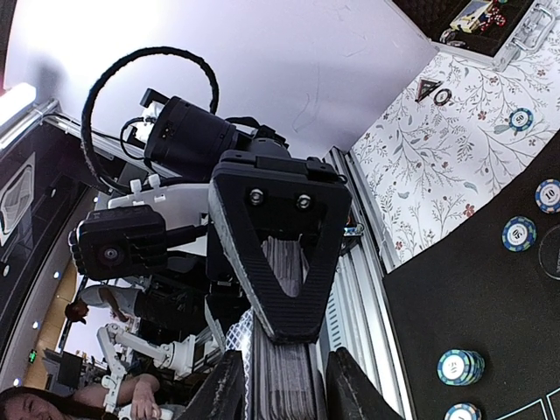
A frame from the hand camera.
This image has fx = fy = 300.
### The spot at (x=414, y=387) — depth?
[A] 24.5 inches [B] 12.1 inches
B

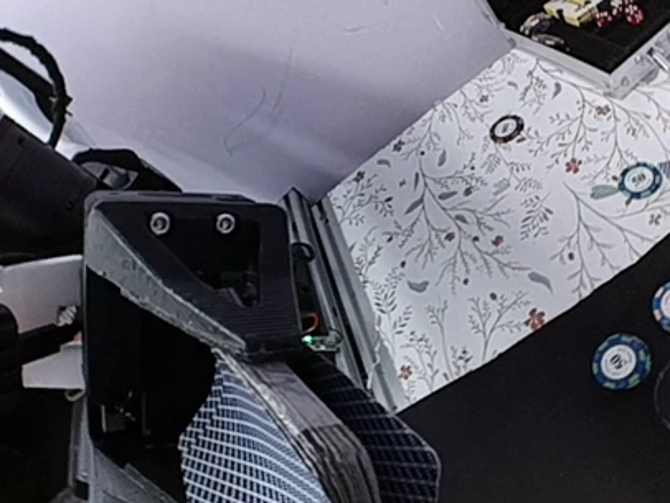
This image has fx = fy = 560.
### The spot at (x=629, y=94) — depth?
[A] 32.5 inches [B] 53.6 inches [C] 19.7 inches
C

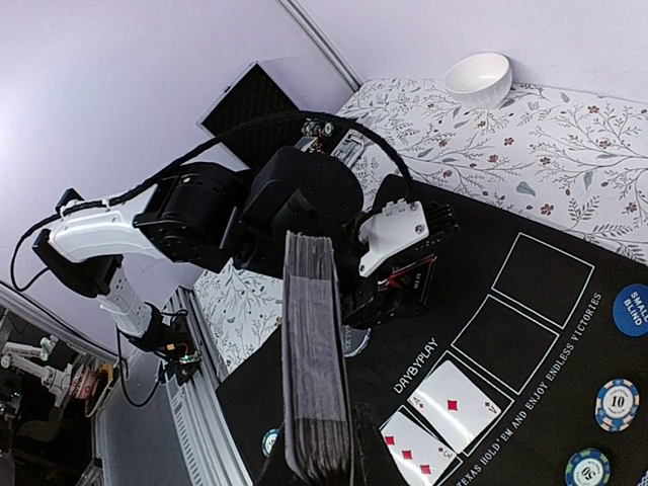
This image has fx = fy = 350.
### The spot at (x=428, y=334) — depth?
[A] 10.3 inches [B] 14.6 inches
B

